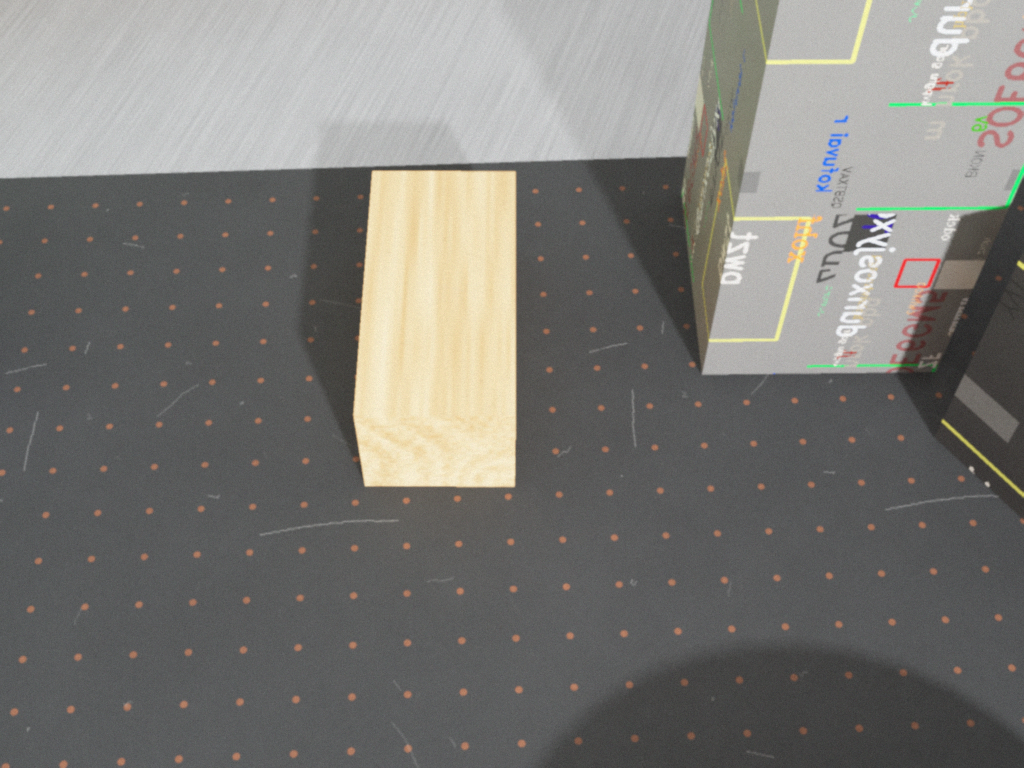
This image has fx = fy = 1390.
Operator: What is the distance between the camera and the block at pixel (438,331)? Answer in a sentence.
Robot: The block at pixel (438,331) is at a depth of 38.1 centimeters.
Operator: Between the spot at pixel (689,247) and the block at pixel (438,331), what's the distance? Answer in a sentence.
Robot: The spot at pixel (689,247) and the block at pixel (438,331) sit about 10.1 centimeters from each other.
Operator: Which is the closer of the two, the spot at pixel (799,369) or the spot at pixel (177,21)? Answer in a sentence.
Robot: Looking at the spot at pixel (799,369) and the spot at pixel (177,21), what sits nearer the lens is the spot at pixel (799,369).
